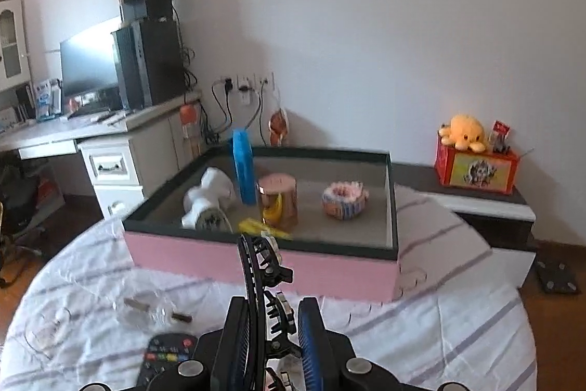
To reach the cork, the copper-coloured tin @ [277, 192] would have to move horizontally in the image, toward the left.
In image terms, the vertical direction the cork must move to reach the copper-coloured tin @ [277, 192] is up.
Which way the blue bottle moves to reach the patterned tape roll, left or right in the image: right.
